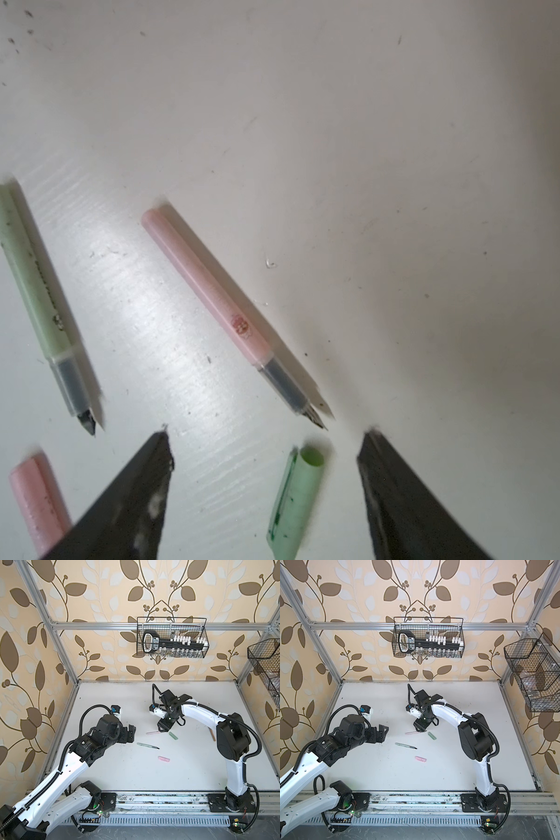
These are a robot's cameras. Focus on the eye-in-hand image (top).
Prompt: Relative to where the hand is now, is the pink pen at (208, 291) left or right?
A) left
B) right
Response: A

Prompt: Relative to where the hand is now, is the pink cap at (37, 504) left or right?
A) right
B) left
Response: B

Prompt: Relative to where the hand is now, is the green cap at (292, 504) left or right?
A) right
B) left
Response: A

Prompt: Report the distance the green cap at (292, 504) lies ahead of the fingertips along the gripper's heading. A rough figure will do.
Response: 1 inch

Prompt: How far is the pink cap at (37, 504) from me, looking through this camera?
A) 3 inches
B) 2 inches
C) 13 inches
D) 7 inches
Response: D

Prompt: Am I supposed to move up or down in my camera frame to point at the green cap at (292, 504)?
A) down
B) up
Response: A

